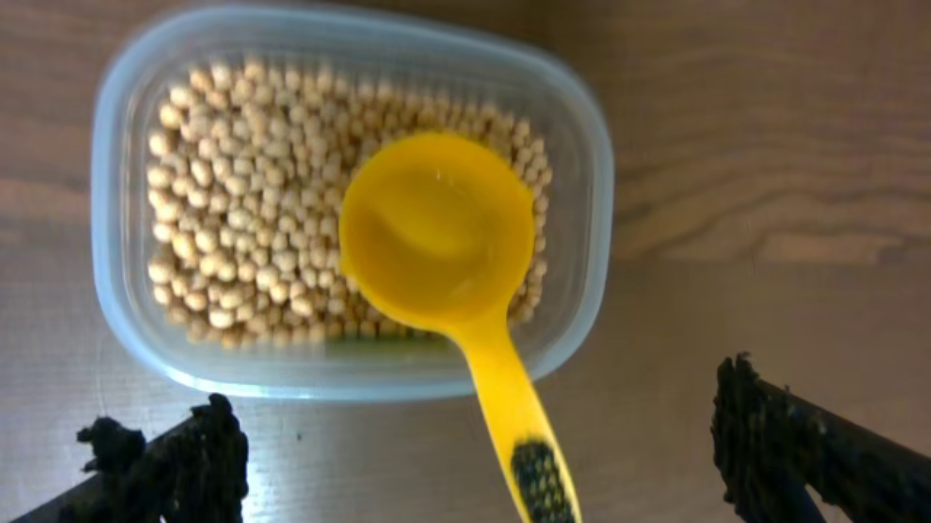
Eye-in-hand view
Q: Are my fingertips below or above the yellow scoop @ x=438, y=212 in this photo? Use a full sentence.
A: The fingertips appear below the yellow scoop @ x=438, y=212 in the photo.
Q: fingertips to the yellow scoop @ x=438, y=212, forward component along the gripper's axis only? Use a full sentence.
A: The remaining forward travel before the fingers are even with the yellow scoop @ x=438, y=212 is 3.4 inches.
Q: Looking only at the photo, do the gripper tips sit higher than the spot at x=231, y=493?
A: Yes.
